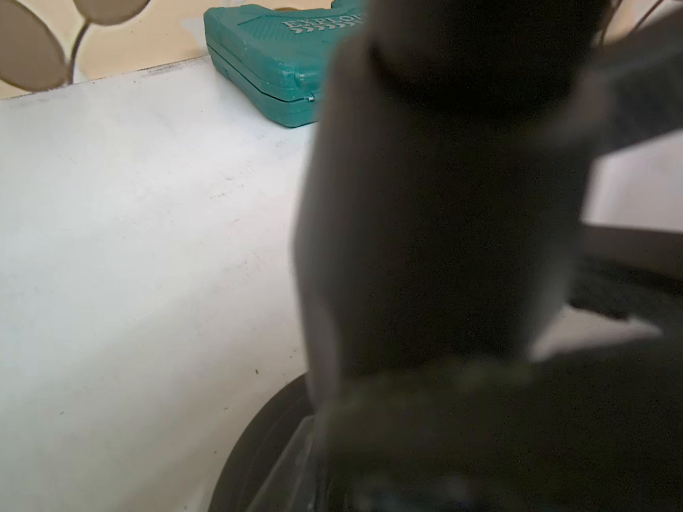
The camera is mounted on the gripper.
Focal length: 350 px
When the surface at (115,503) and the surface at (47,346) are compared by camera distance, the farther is the surface at (47,346).
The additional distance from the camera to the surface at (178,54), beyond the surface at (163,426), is 293 millimetres.
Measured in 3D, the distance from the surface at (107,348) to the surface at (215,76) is 322 millimetres.
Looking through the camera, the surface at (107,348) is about 187 millimetres away.
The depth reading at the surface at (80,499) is 146 millimetres.
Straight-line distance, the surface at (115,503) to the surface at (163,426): 26 millimetres.
